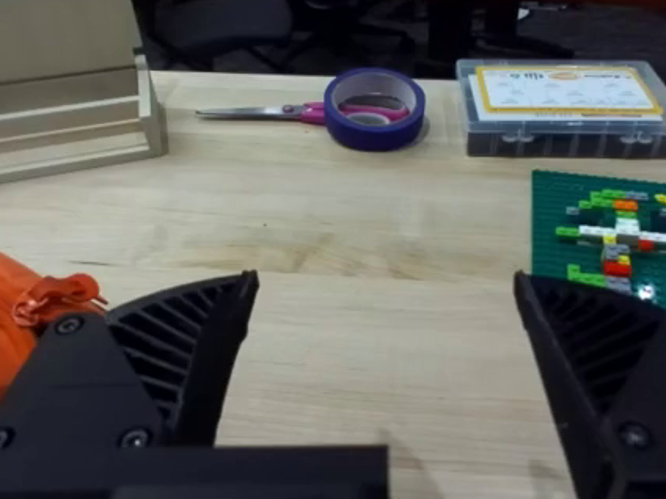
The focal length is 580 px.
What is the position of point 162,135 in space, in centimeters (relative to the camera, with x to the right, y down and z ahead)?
(-16.0, -10.8, 55.7)

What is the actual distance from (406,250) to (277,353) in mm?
125

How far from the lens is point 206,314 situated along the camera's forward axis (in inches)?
6.37

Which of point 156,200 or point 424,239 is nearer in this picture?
point 424,239

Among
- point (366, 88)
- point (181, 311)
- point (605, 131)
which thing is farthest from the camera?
point (366, 88)

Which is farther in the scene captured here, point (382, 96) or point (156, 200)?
point (382, 96)

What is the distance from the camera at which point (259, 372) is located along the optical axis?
35.1 centimetres

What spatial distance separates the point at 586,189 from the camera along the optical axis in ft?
1.51

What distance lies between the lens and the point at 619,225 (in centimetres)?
39.4

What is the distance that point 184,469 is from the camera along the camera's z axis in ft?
0.33

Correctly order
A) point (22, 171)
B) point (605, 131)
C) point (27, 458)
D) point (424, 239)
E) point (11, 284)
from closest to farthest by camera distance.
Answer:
point (27, 458) → point (11, 284) → point (424, 239) → point (605, 131) → point (22, 171)

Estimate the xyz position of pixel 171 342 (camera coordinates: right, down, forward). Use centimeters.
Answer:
(-4.0, 2.3, 14.9)

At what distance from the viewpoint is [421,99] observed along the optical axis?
20.91 inches

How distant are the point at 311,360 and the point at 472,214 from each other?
0.18 meters

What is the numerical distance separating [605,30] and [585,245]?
8.097 feet

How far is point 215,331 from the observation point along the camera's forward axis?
15.7 cm

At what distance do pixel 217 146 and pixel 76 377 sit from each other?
0.43 metres

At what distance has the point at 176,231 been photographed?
0.45 m

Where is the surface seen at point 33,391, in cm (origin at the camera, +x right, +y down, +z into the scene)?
(-6.2, 2.9, 12.6)

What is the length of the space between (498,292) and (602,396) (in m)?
0.27

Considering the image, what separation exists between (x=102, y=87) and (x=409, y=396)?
443 mm

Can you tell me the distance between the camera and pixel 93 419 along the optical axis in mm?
117

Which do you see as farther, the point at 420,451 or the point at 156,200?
the point at 156,200
